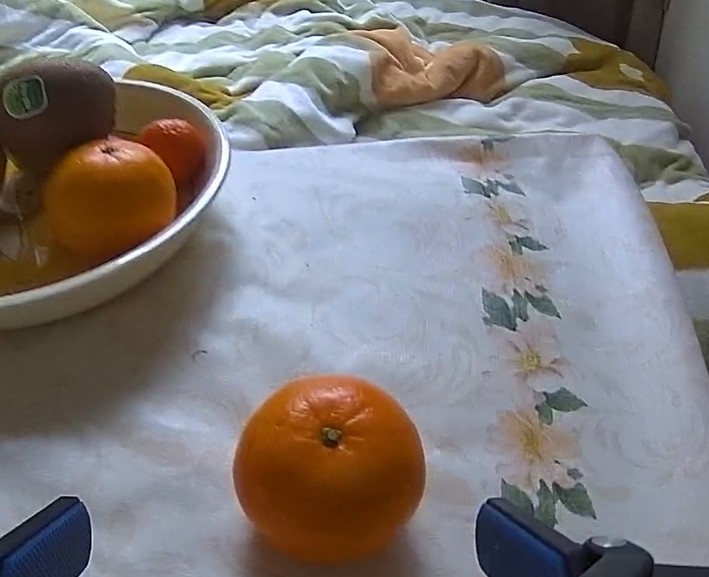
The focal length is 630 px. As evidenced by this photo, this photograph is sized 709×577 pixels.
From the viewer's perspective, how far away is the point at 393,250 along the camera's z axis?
0.980ft

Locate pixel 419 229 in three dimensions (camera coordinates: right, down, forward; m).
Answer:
(0.032, -0.029, 0.312)

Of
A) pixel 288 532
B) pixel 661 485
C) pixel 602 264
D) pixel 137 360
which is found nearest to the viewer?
pixel 288 532

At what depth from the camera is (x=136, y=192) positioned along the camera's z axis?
0.809 feet

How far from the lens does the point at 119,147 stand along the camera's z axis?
0.831ft

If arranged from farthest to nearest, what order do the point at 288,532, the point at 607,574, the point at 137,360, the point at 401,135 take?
the point at 401,135 → the point at 137,360 → the point at 288,532 → the point at 607,574

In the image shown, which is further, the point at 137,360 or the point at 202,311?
the point at 202,311

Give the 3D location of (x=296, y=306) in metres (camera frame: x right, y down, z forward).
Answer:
(-0.024, 0.007, 0.265)

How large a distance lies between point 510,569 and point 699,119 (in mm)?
1154

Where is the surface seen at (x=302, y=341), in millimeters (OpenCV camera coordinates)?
(-20, 21, 252)

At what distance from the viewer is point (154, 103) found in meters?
0.34

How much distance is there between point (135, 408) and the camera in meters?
0.22

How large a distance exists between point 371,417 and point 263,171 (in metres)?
0.20

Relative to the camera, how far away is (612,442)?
22.7cm

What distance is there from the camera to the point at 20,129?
0.808 ft

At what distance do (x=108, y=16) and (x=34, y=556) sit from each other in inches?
40.02

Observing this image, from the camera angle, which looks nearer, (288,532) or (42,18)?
(288,532)

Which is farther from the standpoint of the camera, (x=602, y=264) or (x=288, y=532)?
(x=602, y=264)

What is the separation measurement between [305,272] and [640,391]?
5.97 inches

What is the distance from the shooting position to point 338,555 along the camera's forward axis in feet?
0.56

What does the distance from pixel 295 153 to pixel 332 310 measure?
14.2cm

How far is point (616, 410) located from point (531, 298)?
0.217 ft

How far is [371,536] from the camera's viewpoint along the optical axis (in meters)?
0.17
